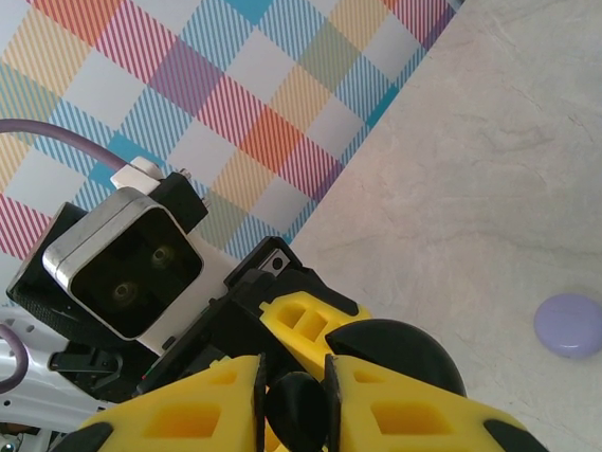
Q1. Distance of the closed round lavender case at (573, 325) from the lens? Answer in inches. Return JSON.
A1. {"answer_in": 12.4}

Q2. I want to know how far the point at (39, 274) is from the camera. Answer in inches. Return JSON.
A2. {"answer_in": 8.1}

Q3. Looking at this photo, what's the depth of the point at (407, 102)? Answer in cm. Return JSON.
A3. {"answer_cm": 68.2}

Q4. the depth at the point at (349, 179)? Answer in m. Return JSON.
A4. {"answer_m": 0.703}

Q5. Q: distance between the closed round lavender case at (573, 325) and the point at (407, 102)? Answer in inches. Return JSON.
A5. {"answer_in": 18.1}

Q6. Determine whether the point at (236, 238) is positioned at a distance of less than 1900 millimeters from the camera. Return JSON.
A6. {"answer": true}

